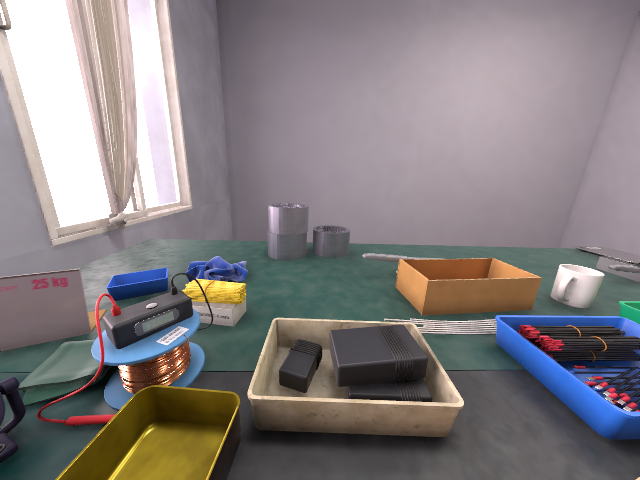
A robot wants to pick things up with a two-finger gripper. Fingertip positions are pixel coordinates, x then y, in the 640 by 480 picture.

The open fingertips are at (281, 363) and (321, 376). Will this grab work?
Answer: Yes

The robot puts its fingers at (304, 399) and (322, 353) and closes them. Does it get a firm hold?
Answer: Yes

